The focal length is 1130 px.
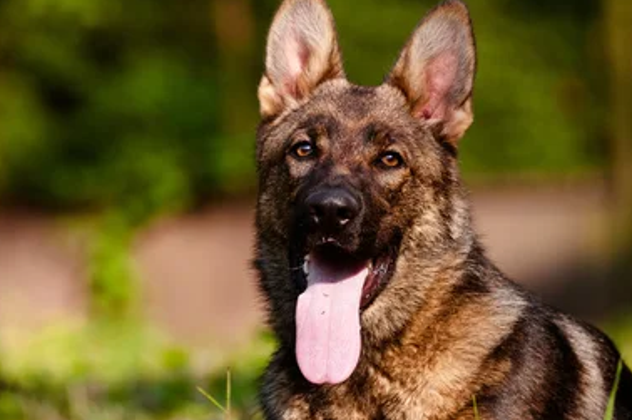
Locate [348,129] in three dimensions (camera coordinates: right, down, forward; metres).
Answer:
(0.13, -0.32, 4.49)

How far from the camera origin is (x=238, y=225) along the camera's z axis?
47.3 ft

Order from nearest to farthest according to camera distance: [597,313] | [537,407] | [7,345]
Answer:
[537,407], [7,345], [597,313]

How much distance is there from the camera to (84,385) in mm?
7694

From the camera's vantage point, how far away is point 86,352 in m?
11.3

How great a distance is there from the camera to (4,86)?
15.4 meters

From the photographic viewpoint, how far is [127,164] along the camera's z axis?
48.1 feet

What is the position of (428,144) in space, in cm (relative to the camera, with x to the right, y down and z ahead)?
(46, -26, 458)

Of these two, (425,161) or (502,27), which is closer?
(425,161)

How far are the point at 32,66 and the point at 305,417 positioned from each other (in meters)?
12.3

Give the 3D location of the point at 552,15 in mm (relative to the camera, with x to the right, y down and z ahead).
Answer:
(3483, -2854, 16696)

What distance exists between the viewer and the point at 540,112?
16.2m

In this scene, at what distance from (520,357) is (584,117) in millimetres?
13470

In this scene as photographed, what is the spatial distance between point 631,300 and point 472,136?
3.55 m

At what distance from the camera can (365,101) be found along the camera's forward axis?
4.63 m

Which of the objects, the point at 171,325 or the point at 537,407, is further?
the point at 171,325

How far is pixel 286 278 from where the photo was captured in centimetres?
445

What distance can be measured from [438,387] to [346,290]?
18.8 inches

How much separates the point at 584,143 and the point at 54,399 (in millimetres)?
11456

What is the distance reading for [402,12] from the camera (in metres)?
16.0

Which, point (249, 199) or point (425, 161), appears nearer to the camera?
point (425, 161)

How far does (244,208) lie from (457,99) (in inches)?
391

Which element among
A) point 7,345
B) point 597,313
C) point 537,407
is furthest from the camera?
point 597,313
